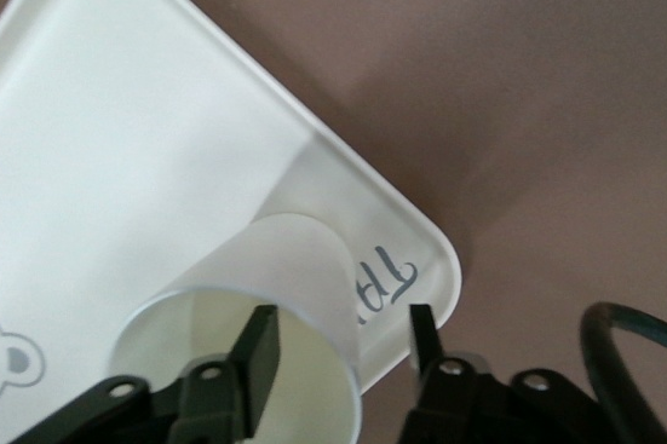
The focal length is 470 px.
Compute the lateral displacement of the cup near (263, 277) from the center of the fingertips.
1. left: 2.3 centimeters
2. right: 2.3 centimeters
1. left: 2.3 centimeters

